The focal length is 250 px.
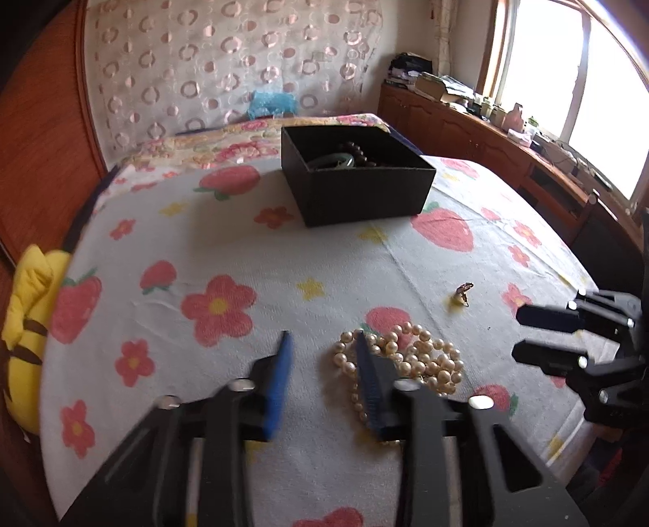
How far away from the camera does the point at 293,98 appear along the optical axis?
63.36 inches

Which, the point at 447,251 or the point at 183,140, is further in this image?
the point at 183,140

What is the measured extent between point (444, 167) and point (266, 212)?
0.309 m

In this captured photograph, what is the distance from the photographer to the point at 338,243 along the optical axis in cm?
21.0

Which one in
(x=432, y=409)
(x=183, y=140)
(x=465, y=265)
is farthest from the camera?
(x=183, y=140)

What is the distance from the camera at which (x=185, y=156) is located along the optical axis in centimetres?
90.0

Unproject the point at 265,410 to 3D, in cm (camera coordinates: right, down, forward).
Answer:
(-2.0, 4.5, 7.4)

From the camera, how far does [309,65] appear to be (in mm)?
1441

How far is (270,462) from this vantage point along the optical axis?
0.103 meters

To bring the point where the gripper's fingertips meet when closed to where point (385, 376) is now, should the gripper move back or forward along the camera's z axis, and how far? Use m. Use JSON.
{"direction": "back", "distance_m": 0.045}

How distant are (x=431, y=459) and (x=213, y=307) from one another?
0.157 m

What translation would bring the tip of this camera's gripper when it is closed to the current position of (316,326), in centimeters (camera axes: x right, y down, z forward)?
(-0.5, -0.2, 2.8)

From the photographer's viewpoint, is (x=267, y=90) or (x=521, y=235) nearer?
(x=521, y=235)

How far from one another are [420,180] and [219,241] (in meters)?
0.190

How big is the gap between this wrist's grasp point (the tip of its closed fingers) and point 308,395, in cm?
3.4

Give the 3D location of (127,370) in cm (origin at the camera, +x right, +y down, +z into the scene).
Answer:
(-13.3, 6.4, 12.0)

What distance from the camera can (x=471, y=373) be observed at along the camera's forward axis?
14.2 cm

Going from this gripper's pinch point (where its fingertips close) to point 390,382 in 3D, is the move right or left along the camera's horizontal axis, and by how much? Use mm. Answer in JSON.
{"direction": "right", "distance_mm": 24}

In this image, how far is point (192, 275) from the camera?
177 mm

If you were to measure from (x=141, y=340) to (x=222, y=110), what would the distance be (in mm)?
2039

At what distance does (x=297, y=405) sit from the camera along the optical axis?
12.5 cm

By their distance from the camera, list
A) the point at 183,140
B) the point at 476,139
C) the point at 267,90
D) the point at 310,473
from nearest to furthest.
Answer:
1. the point at 310,473
2. the point at 183,140
3. the point at 476,139
4. the point at 267,90

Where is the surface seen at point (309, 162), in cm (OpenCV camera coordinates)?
(-1.8, -13.6, 27.6)

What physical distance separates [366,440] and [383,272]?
0.124 meters

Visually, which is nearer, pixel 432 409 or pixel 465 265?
pixel 432 409

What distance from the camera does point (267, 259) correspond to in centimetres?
19.2

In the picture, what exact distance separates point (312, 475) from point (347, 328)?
0.310ft
